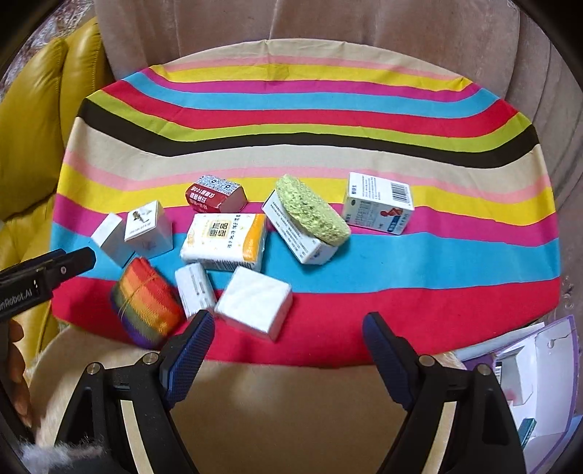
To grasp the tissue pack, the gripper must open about fifty-three millimetres.
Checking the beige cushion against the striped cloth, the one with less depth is the beige cushion.
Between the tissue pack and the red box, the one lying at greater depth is the red box.
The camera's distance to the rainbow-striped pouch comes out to one hundred fifty-one millimetres.
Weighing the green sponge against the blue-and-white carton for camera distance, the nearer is the green sponge.
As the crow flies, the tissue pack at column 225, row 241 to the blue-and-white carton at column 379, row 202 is one hundred forty-two millimetres.
